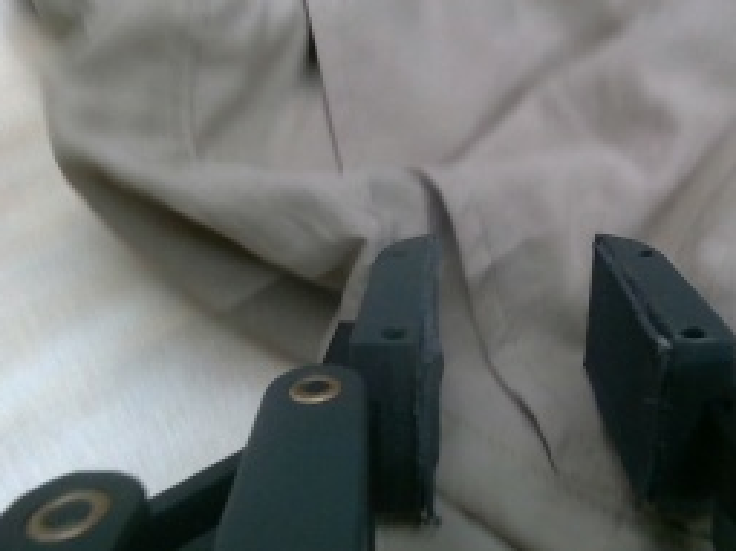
How far back from the lens is the point at column 7, row 437?
A: 20.2 cm
B: 11.5 cm
-> B: 11.5 cm
How far does the camera sit from the point at column 18, row 422?
A: 17.2 cm
B: 25.4 cm
C: 11.6 cm
D: 37.6 cm
-> C: 11.6 cm
how much farther is the point at column 24, row 362 compared to the point at column 688, row 442
A: 0.5 cm
B: 4.9 cm
C: 1.1 cm
D: 2.3 cm
-> B: 4.9 cm
Between the point at column 688, row 442 and the point at column 24, row 362, what's the distance?
A: 21.8 cm
B: 11.0 cm
-> B: 11.0 cm
Find the real distance, not the image one, between the point at column 7, row 437 and the point at column 18, row 422. Report lengths in cm.
-> 0.3 cm
